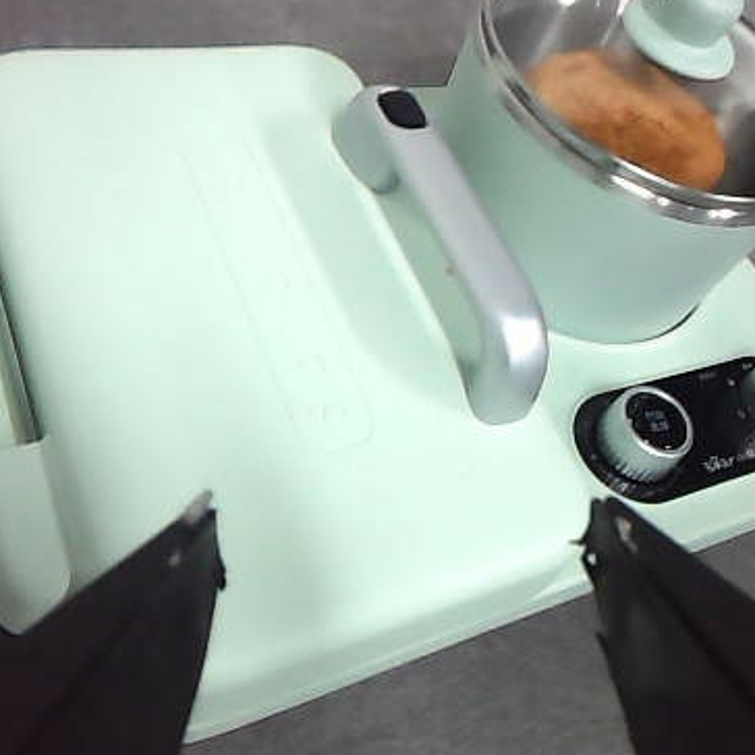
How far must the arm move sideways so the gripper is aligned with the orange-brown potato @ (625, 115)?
Should be 8.8 cm to the right.
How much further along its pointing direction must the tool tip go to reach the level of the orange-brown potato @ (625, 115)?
28.3 cm ahead.
